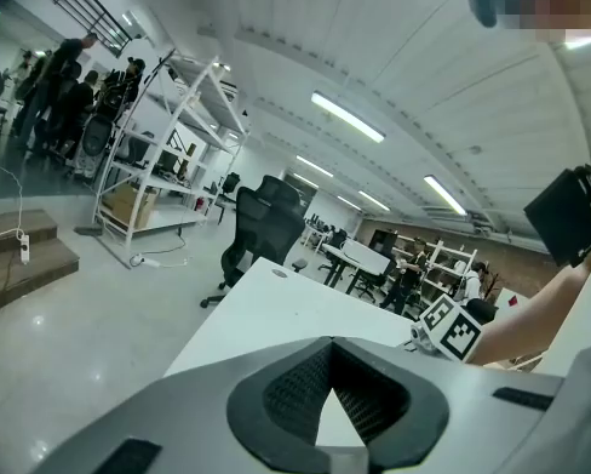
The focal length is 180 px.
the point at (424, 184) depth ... 133 in.
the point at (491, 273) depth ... 89 in.
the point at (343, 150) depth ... 155 in.
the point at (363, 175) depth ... 183 in.
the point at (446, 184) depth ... 110 in.
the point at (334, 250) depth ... 104 in.
